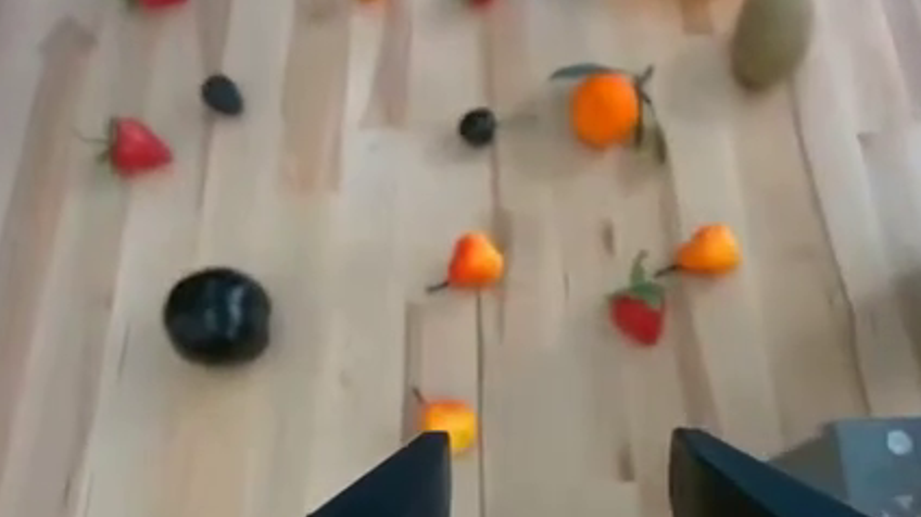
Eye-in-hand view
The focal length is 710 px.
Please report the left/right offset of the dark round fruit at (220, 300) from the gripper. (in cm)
About 16.7 centimetres left.

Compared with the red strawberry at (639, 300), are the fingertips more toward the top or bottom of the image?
The fingertips are nearer the bottom of the image than the red strawberry at (639, 300).

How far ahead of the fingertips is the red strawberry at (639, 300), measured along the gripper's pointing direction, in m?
The red strawberry at (639, 300) is 0.297 metres ahead.

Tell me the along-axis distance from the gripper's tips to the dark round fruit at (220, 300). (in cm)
27.1 centimetres along the approach axis.

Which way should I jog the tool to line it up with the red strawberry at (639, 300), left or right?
Right, I think.

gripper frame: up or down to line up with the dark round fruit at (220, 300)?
Move the gripper down.

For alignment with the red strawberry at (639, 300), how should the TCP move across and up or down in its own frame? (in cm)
The gripper should go 6.4 centimetres right and 6.2 centimetres down.

